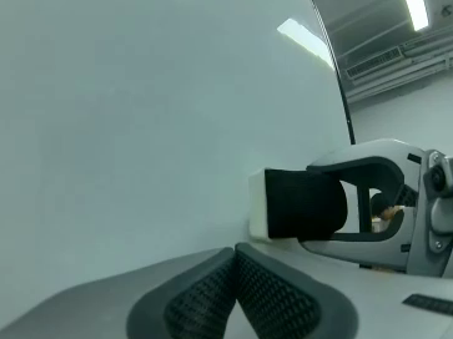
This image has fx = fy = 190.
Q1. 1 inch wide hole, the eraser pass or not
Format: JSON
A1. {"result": false}

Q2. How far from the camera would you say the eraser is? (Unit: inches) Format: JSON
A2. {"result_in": 6}

